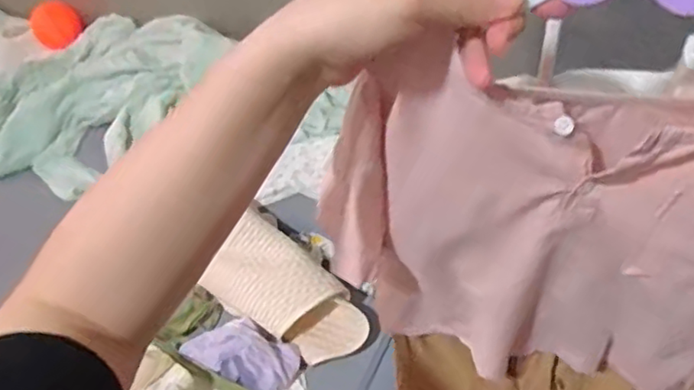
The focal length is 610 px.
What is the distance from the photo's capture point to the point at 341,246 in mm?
481

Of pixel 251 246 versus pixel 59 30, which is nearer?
pixel 251 246

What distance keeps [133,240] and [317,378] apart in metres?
0.712

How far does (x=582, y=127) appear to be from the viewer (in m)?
0.375

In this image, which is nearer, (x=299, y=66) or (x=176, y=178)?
(x=299, y=66)

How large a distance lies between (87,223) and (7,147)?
118.9 centimetres

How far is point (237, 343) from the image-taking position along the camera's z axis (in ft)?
3.388

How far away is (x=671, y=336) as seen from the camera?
520 millimetres

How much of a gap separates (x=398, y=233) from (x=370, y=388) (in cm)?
58.2

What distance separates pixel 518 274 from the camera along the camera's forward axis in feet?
1.598

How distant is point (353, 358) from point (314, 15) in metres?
0.804

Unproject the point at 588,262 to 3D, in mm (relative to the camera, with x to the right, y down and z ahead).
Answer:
(196, 55, 473)

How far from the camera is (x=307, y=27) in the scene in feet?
1.050

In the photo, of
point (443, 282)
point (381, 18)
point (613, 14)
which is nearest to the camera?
point (381, 18)

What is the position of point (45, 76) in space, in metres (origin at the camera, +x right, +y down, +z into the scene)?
(-0.671, -0.259, 1.448)

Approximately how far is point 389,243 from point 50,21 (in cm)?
141.9

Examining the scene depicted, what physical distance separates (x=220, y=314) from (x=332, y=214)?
729mm

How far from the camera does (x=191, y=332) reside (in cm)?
110.2

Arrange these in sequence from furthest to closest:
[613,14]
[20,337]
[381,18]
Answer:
[613,14], [20,337], [381,18]

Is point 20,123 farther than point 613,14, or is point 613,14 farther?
point 20,123

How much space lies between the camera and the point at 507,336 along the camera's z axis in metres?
0.570

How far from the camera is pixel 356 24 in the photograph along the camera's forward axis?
31.7cm

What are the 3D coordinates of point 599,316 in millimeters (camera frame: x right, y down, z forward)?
(237, 114, 542)
